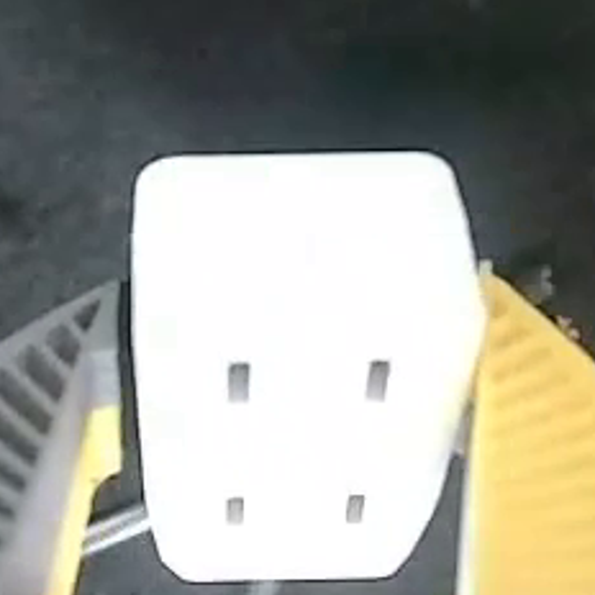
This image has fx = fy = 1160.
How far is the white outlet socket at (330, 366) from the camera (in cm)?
10.6
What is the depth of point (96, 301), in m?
0.122
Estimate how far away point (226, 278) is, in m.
0.104
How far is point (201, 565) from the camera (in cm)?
12.8
